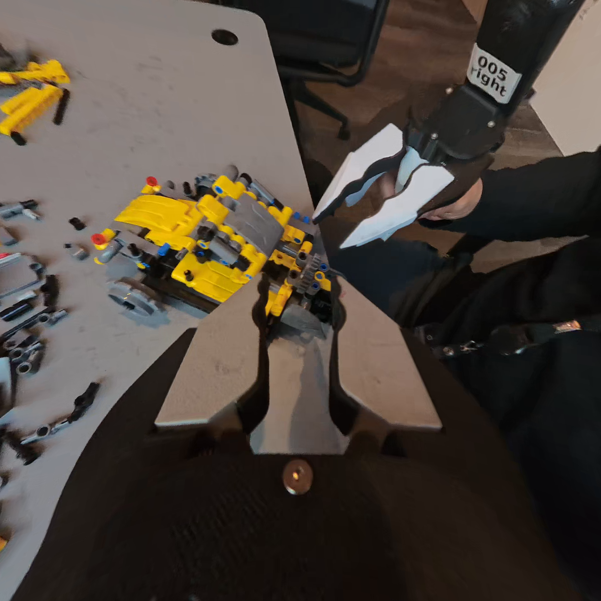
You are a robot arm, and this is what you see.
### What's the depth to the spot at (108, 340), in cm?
It's 18.8 cm away.

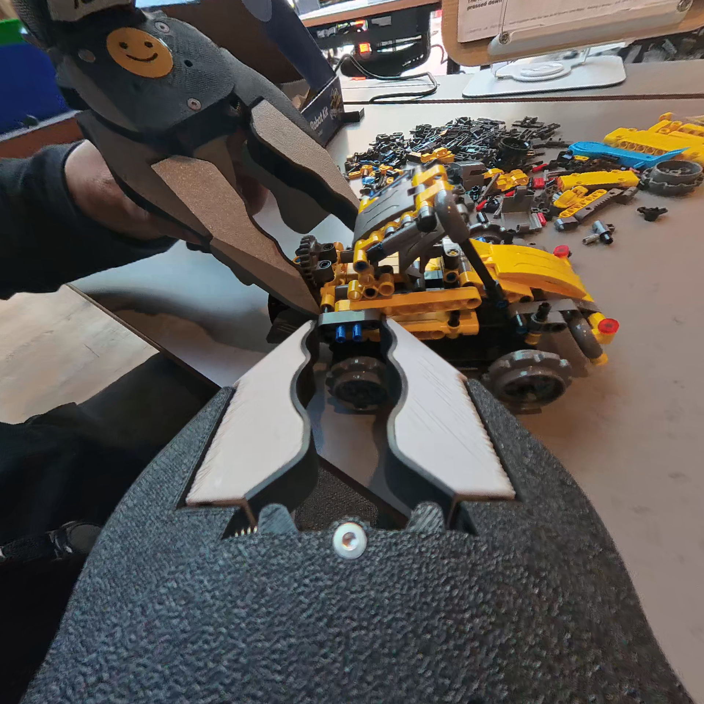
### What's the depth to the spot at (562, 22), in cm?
It's 36.3 cm away.

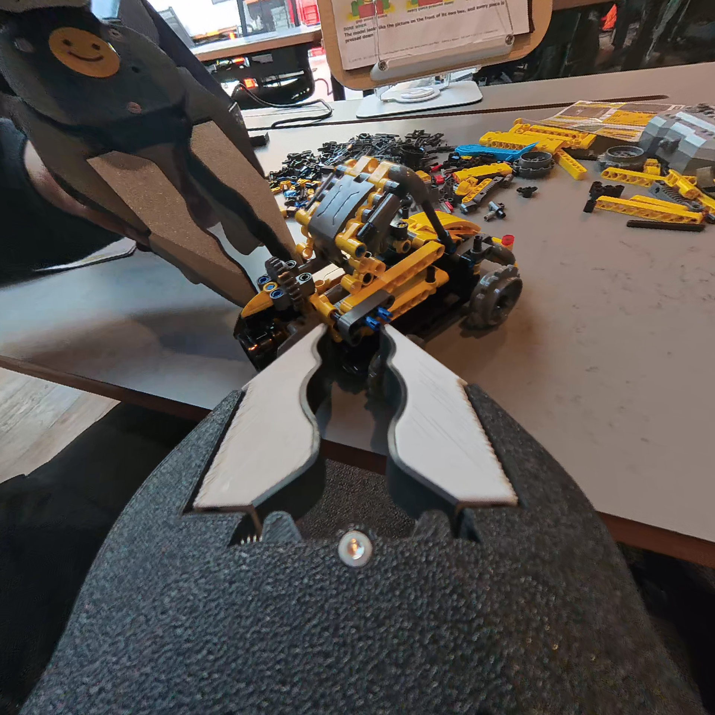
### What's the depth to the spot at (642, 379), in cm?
It's 16.0 cm away.

